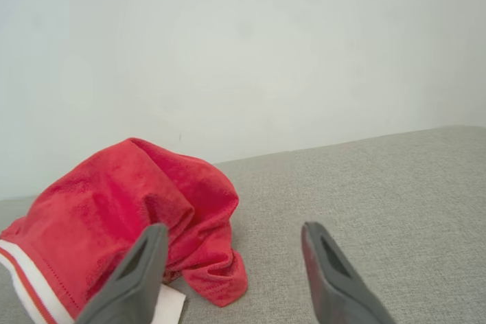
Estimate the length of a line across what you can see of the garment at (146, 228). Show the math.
Physical size ≈ 15.6 cm
Opposite edges: (0, 262), (233, 209)
Size in pixels = sqrt((233 - 0)^2 + (262 - 209)^2) = 239 px
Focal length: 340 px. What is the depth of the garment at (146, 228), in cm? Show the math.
Depth = focal length * physical size / size in pixels = 340 * 15.6 / 239 = 22.2 cm
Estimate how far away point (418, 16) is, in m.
0.567
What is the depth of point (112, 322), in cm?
7.3
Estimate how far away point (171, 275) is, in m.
0.281
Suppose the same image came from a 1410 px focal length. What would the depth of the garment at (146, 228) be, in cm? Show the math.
Depth = focal length * physical size / size in pixels = 1410 * 15.6 / 239 = 92.0 cm
